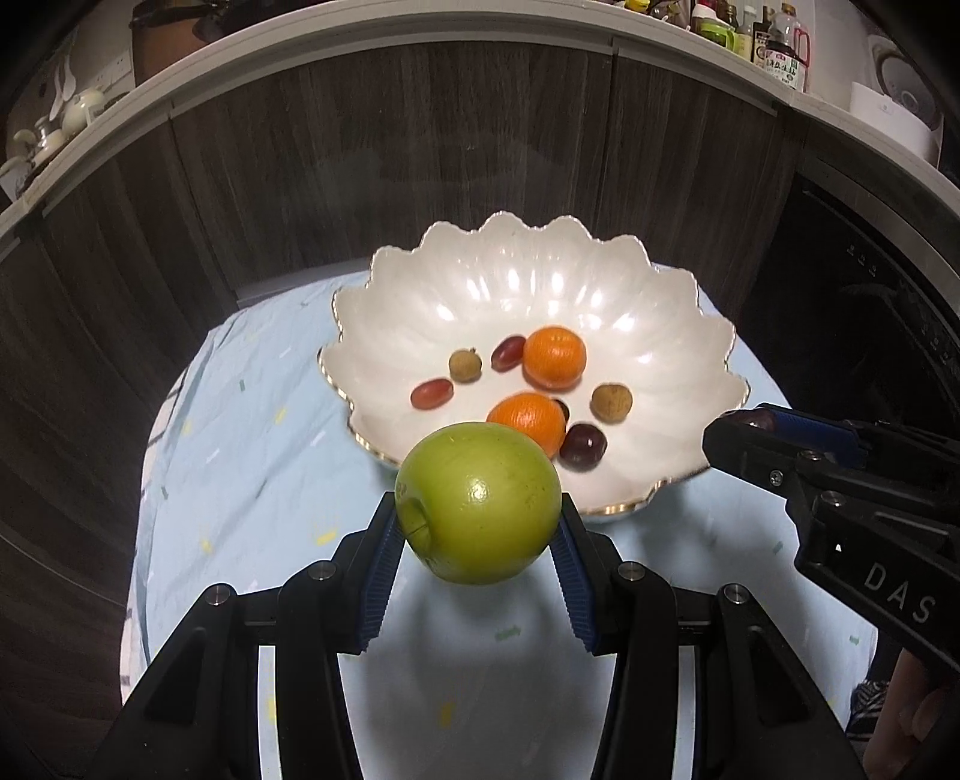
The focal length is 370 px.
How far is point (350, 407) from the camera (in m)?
0.192
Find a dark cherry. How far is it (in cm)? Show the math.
Pixel: (585, 445)
Edge pixels: (573, 469), (593, 425)
Apparent span = sqrt((593 - 573)^2 + (469 - 425)^2) = 48 px
Real span: about 2.9 cm
Distance from the camera = focal length * real span / apparent span = 370 * 2.9 / 48 = 22.4 cm
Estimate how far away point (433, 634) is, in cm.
17.0
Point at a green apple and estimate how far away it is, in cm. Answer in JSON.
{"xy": [478, 488], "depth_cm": 8.7}
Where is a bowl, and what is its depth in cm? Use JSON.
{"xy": [498, 280], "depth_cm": 32.4}
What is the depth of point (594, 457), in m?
0.213
